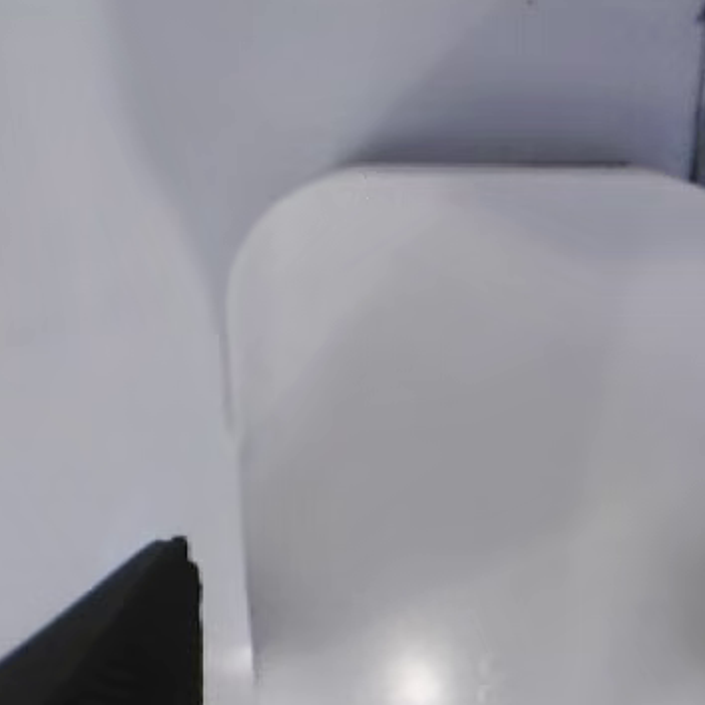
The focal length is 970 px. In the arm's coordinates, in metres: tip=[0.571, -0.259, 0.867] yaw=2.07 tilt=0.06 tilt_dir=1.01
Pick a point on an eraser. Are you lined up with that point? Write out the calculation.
Eraser: at (494, 393)
Going straight down, the gripper lands at: (467, 571)
Offset right in the picture ≈ 0.003 m
Offset up in the picture ≈ 0.025 m
Picture right, in the arm's axes = (cos(yaw), sin(yaw)) = (cos(2.07), sin(2.07)) = (-0.479, 0.878)
Picture up, in the arm's axes = (-sin(yaw), cos(yaw)) = (-0.878, -0.479)
Move = offset right × picture right + offset up × picture up = 0.003 × (-0.479, 0.878) + 0.025 × (-0.878, -0.479) = (-0.023, -0.009) m
Goal = tip + move = (0.571, -0.259) + (-0.023, -0.009) = (0.548, -0.268) m
Length of the move = √((-0.023)² + (-0.009)²) = 0.025 m
Lined up (within 0.02 m)? 0.025 ≥ 0.02, so no
